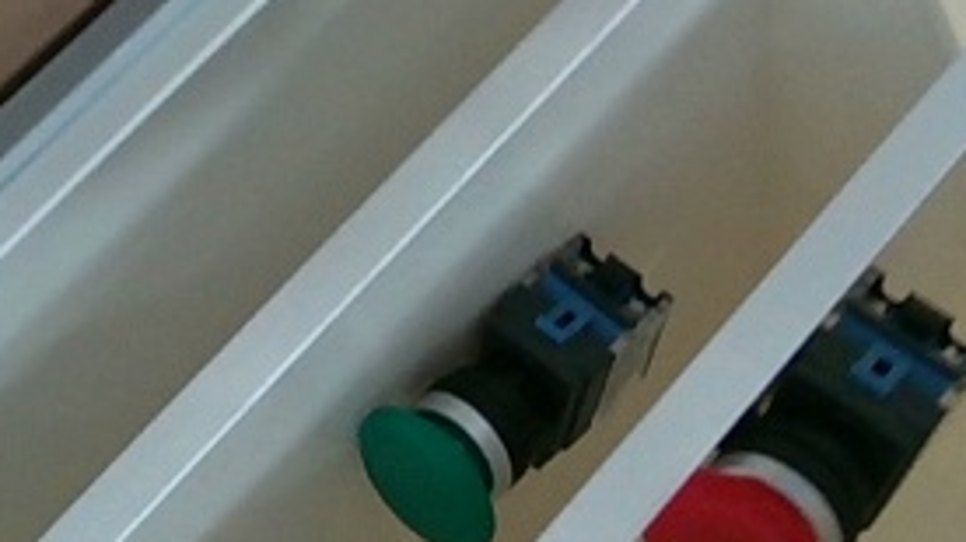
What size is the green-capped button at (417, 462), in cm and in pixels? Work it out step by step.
True size ≈ 4.0 cm
Edges: (369, 414), (492, 537)
Size in the image = √((492 - 369)² + (537 - 414)²) = 174 px
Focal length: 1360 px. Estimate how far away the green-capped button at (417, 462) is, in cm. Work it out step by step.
Distance from the camera = focal length · true size / size in the image = 1360 · 4.0 / 174 = 31.3 cm
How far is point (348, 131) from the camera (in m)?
0.334
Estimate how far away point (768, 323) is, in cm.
24.7
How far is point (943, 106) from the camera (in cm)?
26.1
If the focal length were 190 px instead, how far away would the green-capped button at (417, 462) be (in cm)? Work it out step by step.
Distance from the camera = focal length · true size / size in the image = 190 · 4.0 / 174 = 4.4 cm
